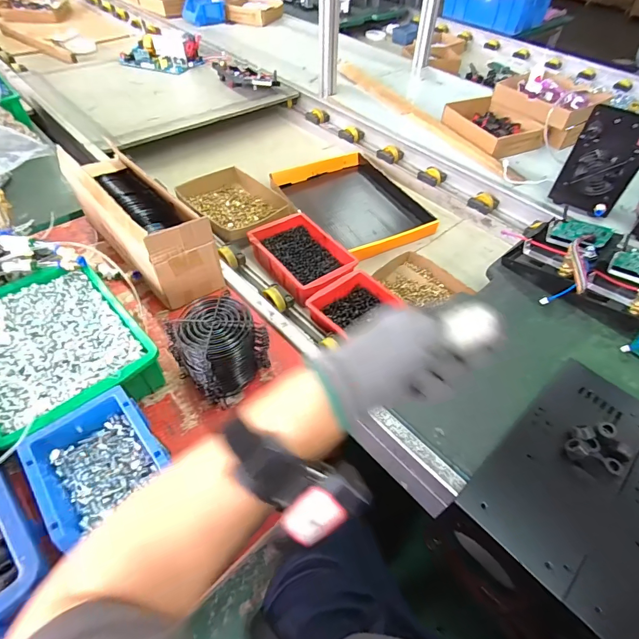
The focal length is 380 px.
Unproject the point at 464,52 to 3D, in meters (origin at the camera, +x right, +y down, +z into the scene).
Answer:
(0.642, -1.178, 1.657)

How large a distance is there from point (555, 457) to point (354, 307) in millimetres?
369

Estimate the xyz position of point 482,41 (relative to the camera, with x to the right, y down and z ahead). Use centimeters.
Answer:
(71.9, -122.0, 164.4)

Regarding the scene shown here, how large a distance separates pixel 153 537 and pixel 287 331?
36.9 cm

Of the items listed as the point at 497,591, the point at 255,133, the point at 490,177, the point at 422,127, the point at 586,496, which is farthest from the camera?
the point at 255,133

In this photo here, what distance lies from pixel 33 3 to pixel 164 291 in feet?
6.763

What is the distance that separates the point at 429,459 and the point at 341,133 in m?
0.914

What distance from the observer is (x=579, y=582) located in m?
0.355

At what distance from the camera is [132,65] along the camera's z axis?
1.254m

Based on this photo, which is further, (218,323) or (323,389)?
(218,323)

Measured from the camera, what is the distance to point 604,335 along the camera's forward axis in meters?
0.573

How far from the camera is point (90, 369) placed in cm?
48.2

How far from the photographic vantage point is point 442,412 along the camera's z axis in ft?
1.579

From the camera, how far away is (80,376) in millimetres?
474

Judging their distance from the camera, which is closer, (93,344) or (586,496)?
(586,496)

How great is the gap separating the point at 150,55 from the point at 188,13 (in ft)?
1.481

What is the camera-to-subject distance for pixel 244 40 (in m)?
1.468

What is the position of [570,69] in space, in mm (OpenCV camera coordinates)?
(1012, -1006, 1482)

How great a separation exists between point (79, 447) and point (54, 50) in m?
1.661

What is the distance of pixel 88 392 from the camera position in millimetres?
447

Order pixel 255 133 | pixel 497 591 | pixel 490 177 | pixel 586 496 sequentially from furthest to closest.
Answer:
1. pixel 255 133
2. pixel 490 177
3. pixel 497 591
4. pixel 586 496

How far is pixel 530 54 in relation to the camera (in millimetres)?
1489

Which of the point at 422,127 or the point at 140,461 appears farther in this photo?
the point at 422,127
